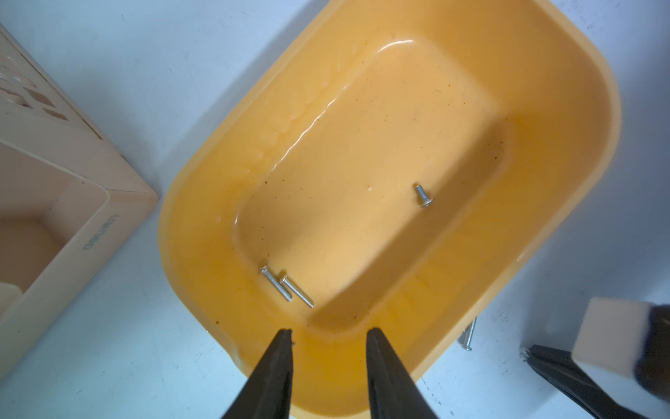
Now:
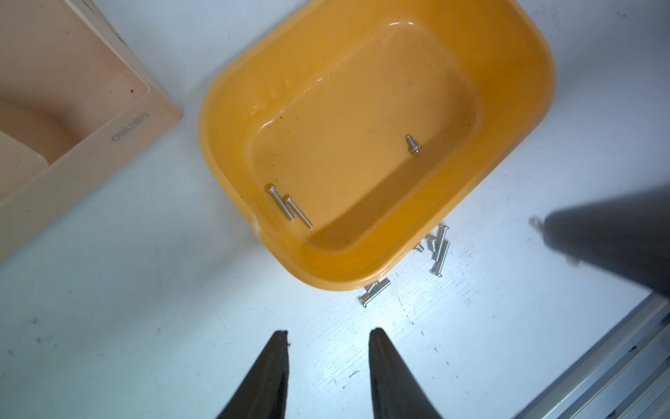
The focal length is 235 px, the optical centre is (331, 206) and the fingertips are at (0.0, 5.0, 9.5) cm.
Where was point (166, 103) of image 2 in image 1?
[135, 193]
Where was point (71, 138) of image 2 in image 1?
[53, 239]
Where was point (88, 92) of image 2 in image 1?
[60, 189]
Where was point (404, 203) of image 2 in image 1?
[418, 266]
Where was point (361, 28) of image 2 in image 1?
[348, 62]
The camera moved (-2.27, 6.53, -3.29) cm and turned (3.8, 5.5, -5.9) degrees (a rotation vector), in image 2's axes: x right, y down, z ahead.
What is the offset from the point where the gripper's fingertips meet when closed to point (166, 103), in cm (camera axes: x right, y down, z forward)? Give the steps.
In image 1: (135, 193)
Lens distortion: small
Without the rotation = (135, 193) rotated by (-3.8, -5.5, 5.9) degrees = (96, 185)
Parallax in y = 185 − 103 = 82 px
Pixels from centre = 185 − 206 = -21 px
Depth = (focal length × move down − pixels from centre × move ahead) ÷ parallax = (235 × 6.53 − (-21) × (-3.29)) ÷ 82 = (1534.55 − 69.09) ÷ 82 = 1465.46 ÷ 82 = 17.9 cm
Right of the camera ≈ -12.6 cm
Down from the camera ≈ -7.3 cm
Offset = (right, down, depth) − fingertips = (-12.6, -7.3, 17.9) − (0.0, 5.0, 9.5) = (-12.6, -12.3, 8.4) cm
Would the fingertips close on that exact spot? no
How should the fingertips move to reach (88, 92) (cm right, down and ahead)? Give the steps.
In image 1: (60, 189)
Lens distortion: small
Without the rotation = (60, 189) rotated by (-3.8, -5.5, 5.9) degrees = (6, 171)
Parallax in x = 6 − 88 = -82 px
Pixels from centre = 6 − 331 = -325 px
Depth = (focal length × move right − pixels from centre × move ahead) ÷ parallax = (235 × (-2.27) − (-325) × (-3.29)) ÷ (-82) = (-533.45 − 1069.25) ÷ (-82) = -1602.7 ÷ (-82) = 19.5 cm
Right of the camera ≈ -20.3 cm
Down from the camera ≈ -8.9 cm
Offset = (right, down, depth) − fingertips = (-20.3, -8.9, 19.5) − (0.0, 5.0, 9.5) = (-20.3, -13.9, 10.0) cm
Would the fingertips close on that exact spot? no
